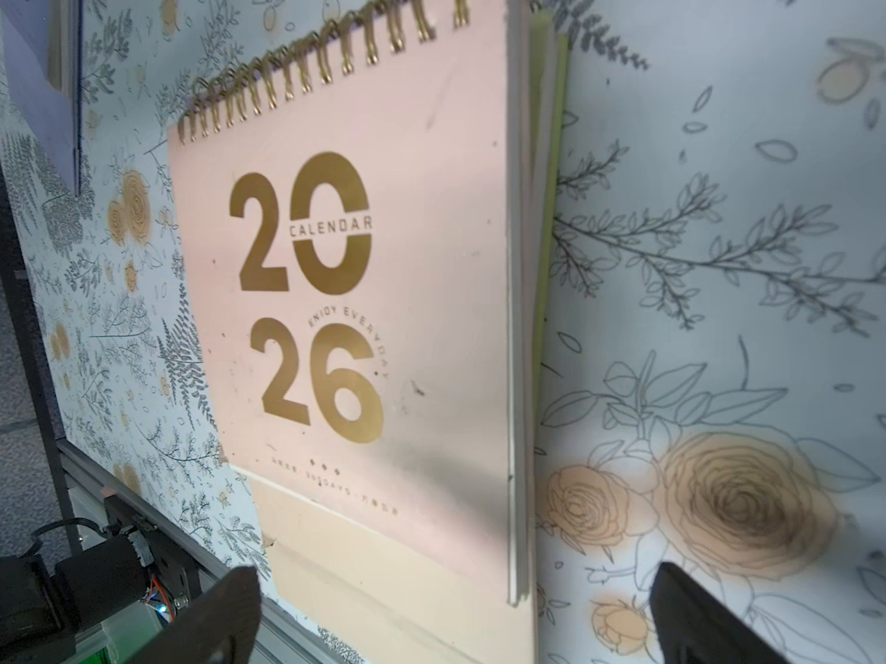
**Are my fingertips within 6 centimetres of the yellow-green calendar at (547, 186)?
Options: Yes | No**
No

